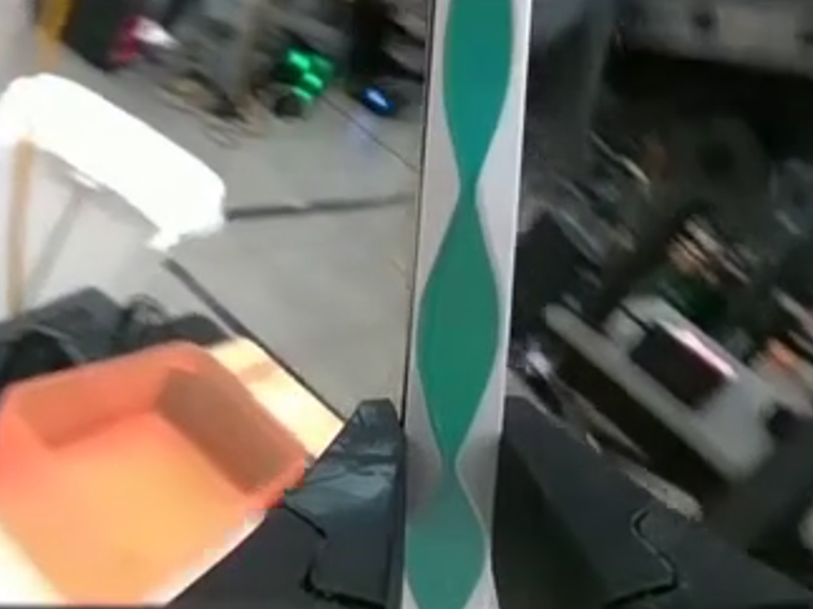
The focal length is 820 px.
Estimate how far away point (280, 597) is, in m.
0.06
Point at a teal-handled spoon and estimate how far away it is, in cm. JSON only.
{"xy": [461, 222], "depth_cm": 8.6}
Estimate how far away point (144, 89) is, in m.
3.87
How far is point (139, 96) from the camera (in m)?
3.76
